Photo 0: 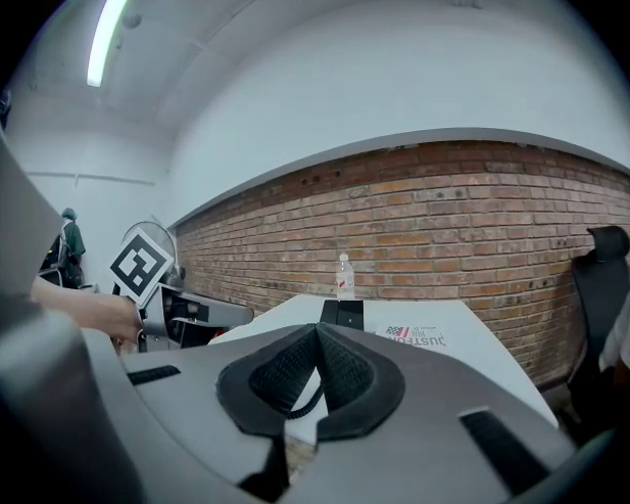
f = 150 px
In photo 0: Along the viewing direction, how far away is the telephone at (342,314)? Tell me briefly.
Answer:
41.1 centimeters or so.
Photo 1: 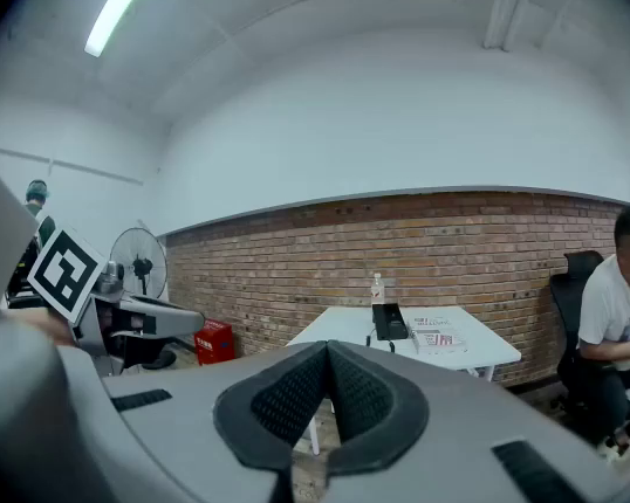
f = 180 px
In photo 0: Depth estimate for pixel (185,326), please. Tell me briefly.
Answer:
The depth is 15.0 centimeters.
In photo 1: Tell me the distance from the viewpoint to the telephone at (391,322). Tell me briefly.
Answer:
64.7 centimeters or so.
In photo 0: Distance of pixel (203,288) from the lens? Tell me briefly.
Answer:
150.1 centimeters, roughly.
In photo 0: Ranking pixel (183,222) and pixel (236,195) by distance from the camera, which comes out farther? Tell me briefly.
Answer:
I think pixel (183,222).
